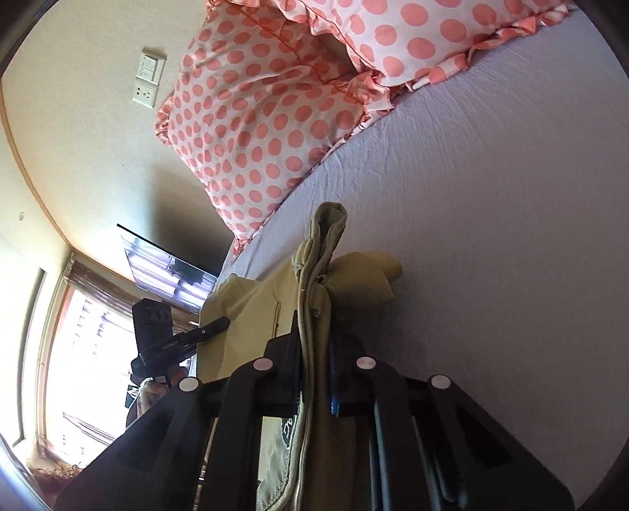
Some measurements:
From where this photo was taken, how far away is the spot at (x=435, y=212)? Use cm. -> 13.9 centimetres
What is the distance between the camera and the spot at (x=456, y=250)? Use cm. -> 11.5 centimetres
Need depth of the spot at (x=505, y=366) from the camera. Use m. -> 0.067 metres
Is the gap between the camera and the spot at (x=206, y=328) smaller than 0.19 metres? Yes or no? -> no
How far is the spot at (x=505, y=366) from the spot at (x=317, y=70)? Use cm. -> 45.2 centimetres
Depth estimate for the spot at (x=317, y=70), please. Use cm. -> 32.8 centimetres
